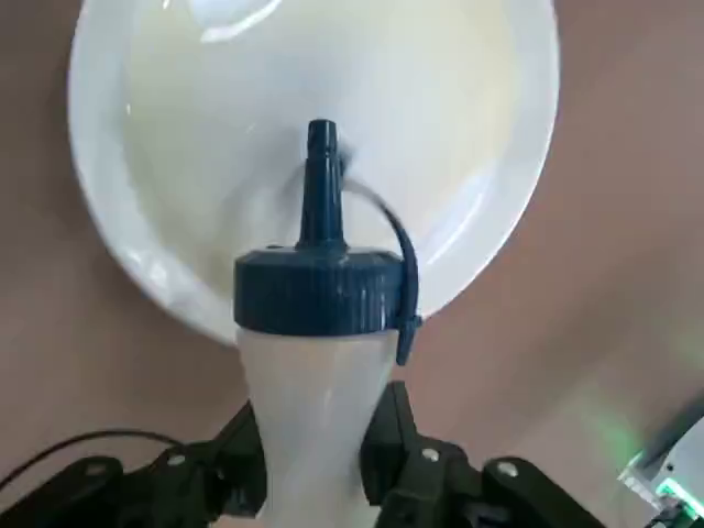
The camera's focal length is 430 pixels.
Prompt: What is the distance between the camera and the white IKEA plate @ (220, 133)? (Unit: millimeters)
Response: Maybe 151 millimeters.

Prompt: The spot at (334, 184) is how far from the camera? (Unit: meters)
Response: The depth is 0.120 meters.

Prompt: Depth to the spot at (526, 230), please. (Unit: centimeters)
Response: The camera is 24.0 centimeters from the spot at (526, 230).

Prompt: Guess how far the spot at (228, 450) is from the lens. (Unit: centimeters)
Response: I'd estimate 10.8 centimeters.

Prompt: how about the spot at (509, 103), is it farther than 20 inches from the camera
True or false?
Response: false

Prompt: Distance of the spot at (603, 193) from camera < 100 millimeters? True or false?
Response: false

